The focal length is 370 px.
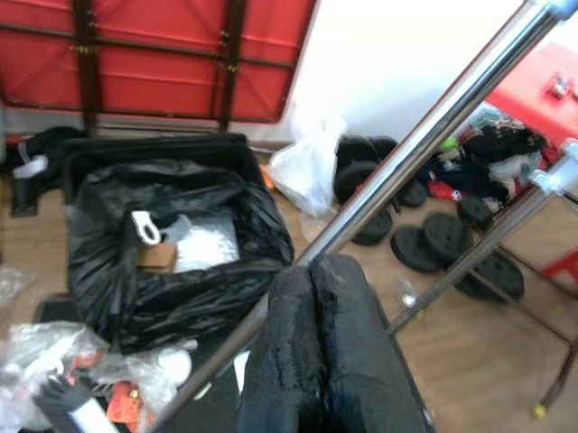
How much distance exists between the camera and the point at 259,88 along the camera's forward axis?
1.095 meters

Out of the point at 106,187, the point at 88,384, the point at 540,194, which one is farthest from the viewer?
the point at 106,187

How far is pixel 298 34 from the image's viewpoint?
102.4 cm

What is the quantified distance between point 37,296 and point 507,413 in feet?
3.814

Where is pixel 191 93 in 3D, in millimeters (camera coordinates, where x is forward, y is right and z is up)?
(1026, -301, 334)

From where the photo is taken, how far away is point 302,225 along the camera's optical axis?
1.154 m

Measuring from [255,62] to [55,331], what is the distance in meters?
0.821

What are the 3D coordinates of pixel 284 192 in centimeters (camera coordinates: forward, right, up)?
(119.6, -4.3, 6.2)

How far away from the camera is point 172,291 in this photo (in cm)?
70.8

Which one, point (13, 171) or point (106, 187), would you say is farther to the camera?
point (13, 171)

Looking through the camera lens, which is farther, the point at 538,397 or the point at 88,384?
the point at 538,397

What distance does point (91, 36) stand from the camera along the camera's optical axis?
2.733ft

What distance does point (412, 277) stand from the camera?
45.60 inches

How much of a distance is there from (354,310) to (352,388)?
15 mm

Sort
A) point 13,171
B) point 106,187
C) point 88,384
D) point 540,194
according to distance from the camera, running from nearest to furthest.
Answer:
point 540,194, point 88,384, point 106,187, point 13,171

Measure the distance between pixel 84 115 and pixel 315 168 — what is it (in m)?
0.665

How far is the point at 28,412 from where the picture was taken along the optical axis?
0.614 m

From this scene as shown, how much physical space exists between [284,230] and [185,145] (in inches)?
12.11

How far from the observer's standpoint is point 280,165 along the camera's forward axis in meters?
1.182

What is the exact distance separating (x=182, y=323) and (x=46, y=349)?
25.7 centimetres

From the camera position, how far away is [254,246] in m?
0.869

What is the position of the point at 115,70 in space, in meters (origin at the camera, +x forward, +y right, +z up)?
(0.917, -0.467, 0.357)
